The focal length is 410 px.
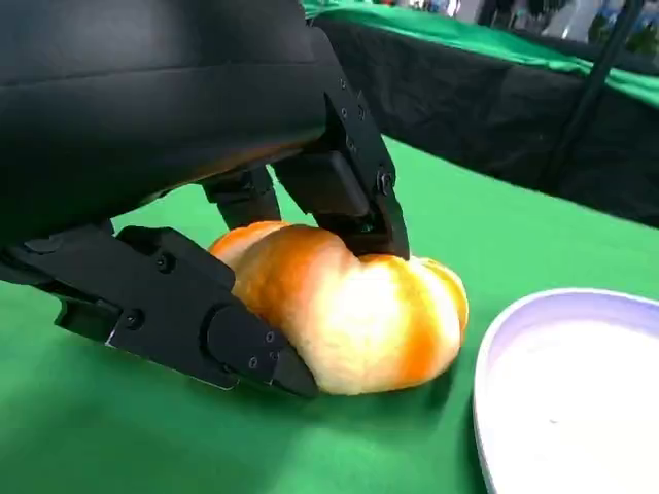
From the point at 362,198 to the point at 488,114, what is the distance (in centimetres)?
68.8

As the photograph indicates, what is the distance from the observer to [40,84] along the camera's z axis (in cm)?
4.9

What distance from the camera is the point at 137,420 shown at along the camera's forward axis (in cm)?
12.7

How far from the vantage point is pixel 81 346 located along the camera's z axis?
0.15 m

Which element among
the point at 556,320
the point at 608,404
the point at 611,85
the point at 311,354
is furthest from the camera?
the point at 611,85

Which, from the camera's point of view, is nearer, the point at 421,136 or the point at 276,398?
the point at 276,398

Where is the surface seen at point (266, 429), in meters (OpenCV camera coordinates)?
(-0.023, 0.060, 0.132)

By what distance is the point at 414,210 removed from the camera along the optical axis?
0.31 m

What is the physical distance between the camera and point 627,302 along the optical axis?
19.8cm

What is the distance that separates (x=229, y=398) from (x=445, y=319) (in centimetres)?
7.8

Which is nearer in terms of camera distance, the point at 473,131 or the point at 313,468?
the point at 313,468

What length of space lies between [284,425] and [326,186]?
0.08 m

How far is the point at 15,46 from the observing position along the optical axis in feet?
0.15

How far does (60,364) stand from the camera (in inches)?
5.49

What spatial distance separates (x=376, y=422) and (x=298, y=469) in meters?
0.03

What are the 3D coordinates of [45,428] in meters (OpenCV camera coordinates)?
(-0.087, 0.054, 0.120)

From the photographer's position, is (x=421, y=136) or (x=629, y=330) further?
(x=421, y=136)

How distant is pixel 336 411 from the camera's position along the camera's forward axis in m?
0.14

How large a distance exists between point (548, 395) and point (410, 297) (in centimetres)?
8.6

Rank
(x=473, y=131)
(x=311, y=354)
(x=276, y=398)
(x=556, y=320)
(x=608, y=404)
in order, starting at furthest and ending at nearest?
(x=473, y=131) → (x=556, y=320) → (x=608, y=404) → (x=276, y=398) → (x=311, y=354)

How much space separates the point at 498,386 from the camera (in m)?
0.16

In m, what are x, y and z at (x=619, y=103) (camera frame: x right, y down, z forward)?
(0.430, -0.221, 0.607)

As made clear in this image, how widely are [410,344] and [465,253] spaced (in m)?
0.15
